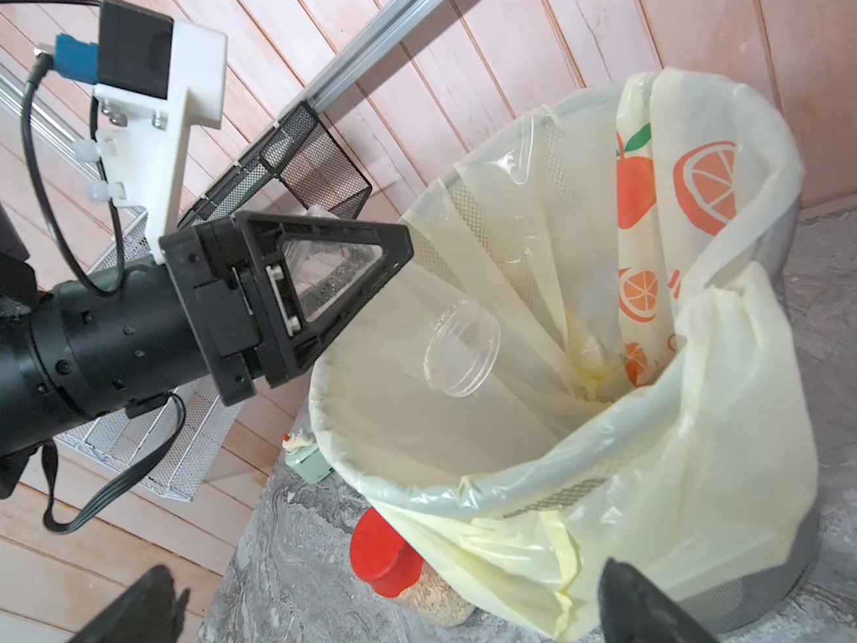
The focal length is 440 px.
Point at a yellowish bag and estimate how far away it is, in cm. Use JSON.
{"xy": [538, 475], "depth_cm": 15.1}
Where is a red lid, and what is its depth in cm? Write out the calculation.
Pixel: (386, 563)
Edge pixels: (354, 530), (409, 586)
Size in pixels = sqrt((409 - 354)**2 + (586 - 530)**2) = 78 px
Actual size ~ 6.8 cm
Depth = focal length * actual size / size in pixels = 440 * 6.8 / 78 = 38.4 cm
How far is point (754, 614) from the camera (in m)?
0.291
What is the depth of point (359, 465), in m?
0.216
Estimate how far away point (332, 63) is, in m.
0.495
